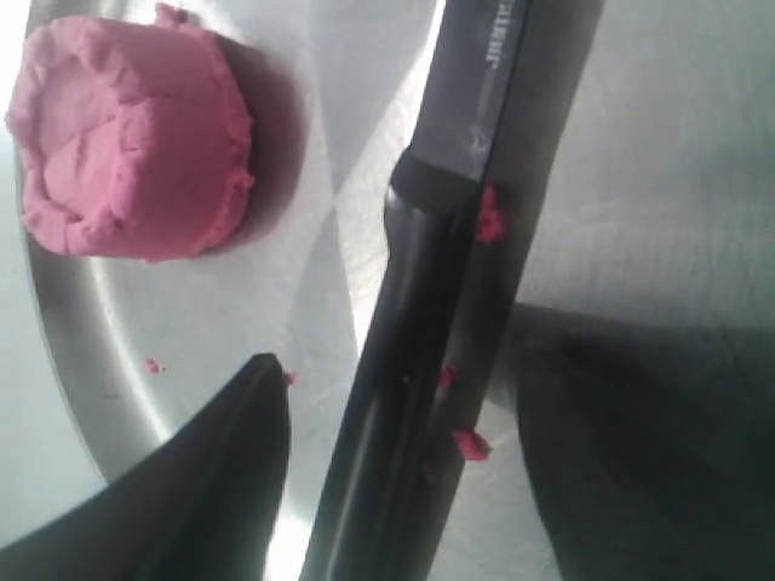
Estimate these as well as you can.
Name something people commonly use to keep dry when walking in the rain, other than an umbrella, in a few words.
A waterproof raincoat

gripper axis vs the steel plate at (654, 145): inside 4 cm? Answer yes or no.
No

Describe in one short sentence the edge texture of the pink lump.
The pink lump has a rough, crumbly raised rim.

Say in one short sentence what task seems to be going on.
The gripper seems to be picking up or putting down a black knife on a metal surface with pink dough on it.

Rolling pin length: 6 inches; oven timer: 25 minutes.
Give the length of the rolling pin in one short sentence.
The rolling pin is 6 inches long.

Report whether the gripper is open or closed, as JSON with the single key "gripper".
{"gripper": "open"}

